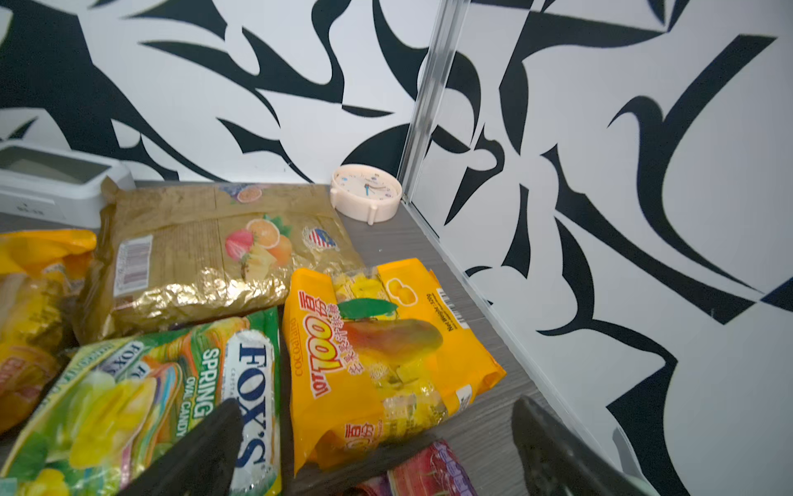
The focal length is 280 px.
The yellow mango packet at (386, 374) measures 15.1cm across.
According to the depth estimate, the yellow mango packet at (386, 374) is 21.0cm from the camera.
